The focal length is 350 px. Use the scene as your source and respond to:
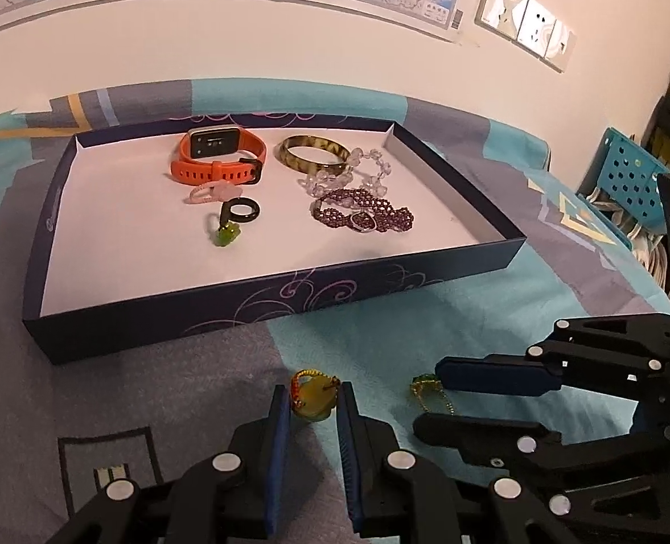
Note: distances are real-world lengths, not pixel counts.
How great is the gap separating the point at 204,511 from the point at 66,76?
368 mm

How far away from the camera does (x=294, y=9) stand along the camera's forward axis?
0.28m

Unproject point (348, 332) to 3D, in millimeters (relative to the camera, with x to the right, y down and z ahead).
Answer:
(7, 29, 169)

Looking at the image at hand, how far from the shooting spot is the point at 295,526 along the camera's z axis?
99 mm

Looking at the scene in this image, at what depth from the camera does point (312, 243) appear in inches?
8.19

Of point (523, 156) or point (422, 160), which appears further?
point (523, 156)

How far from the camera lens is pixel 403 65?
37.5 cm

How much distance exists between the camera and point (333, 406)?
0.12 m

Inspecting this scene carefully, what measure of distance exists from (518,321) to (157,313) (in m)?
0.21

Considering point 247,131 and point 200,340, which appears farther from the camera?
point 247,131

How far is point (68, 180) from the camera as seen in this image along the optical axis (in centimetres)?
18.0

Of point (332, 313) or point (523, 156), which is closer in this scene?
point (332, 313)

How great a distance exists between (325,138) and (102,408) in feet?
0.92

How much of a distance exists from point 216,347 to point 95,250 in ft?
0.31

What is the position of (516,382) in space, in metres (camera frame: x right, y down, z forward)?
(0.082, 0.047, 0.135)

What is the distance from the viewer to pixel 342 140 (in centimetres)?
32.0

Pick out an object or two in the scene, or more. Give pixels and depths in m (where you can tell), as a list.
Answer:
- dark blue tray [285,309]: 0.160 m
- blue perforated chair [632,178]
- yellow beaded ring [312,398]
- orange watch [217,158]
- clear bead bracelet [365,169]
- bangle [311,158]

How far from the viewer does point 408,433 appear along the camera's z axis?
0.449 feet
